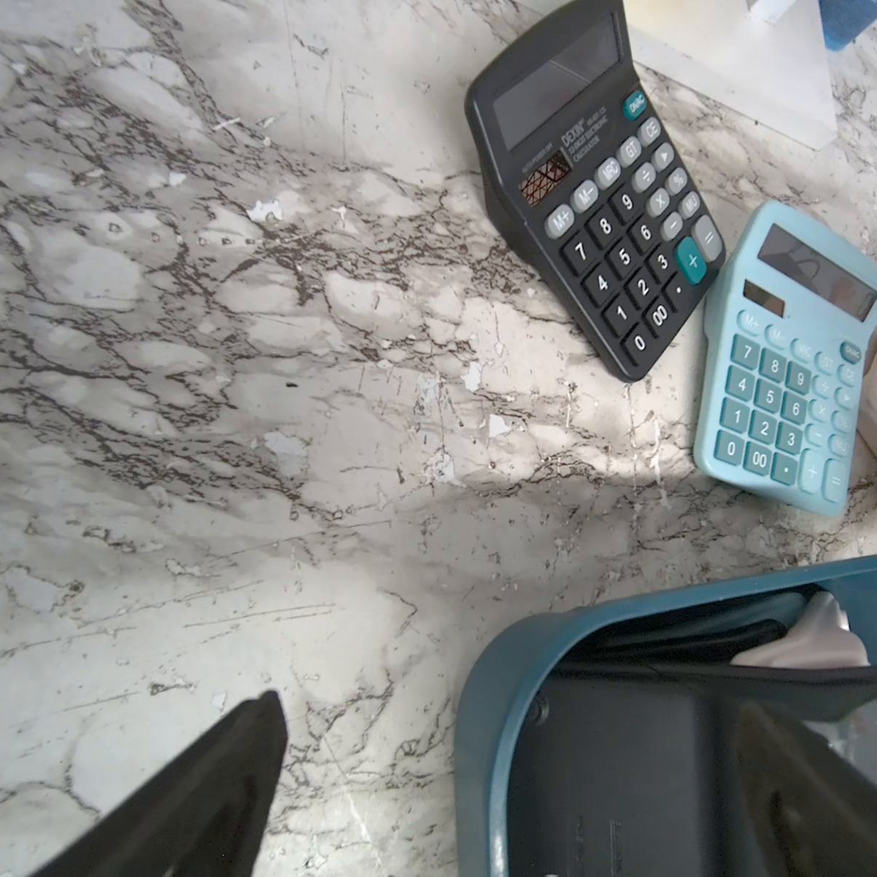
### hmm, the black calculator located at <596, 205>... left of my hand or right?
right

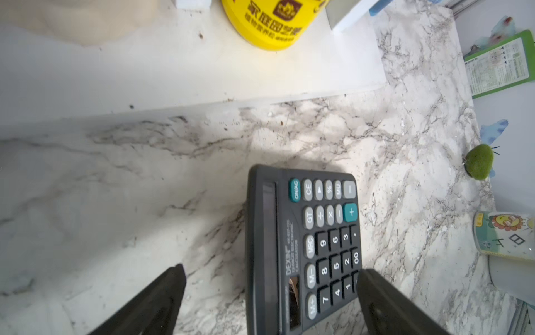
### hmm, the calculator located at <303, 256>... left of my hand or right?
right

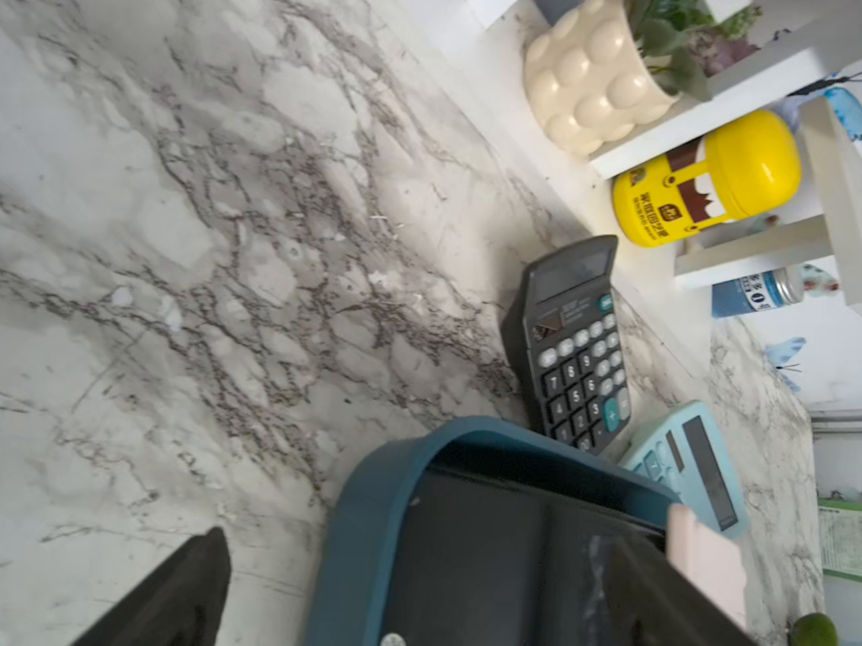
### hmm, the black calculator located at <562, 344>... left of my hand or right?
right

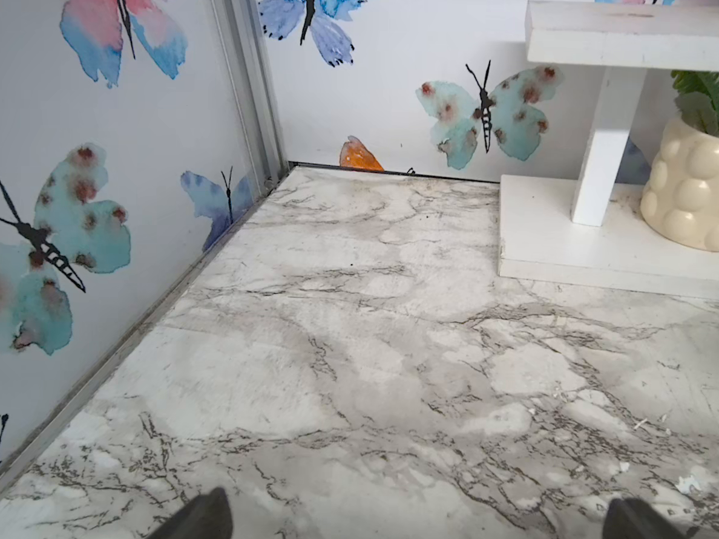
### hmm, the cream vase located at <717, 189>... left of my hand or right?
right

